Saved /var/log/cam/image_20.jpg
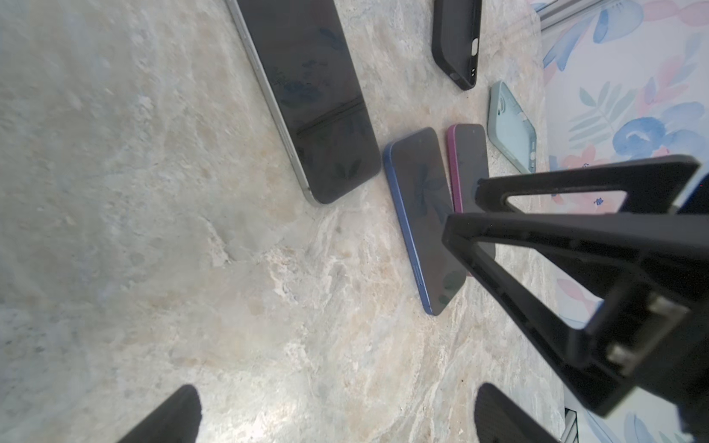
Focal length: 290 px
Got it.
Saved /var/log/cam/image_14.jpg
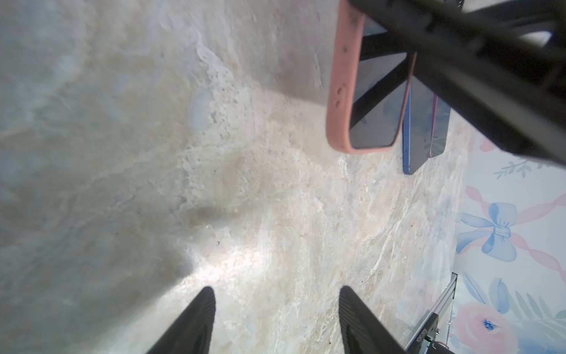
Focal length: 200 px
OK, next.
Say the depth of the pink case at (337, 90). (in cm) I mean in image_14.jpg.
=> approximately 8.4 cm
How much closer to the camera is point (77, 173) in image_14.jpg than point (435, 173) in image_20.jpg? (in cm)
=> 18.9 cm
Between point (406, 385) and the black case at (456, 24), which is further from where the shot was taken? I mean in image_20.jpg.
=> the black case at (456, 24)
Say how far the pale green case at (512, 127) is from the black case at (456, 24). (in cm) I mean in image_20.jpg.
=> approximately 15.9 cm
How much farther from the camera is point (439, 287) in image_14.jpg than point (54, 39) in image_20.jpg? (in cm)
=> 39.2 cm
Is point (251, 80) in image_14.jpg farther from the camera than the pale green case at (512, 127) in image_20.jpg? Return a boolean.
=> false
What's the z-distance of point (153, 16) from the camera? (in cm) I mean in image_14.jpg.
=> approximately 8.3 cm
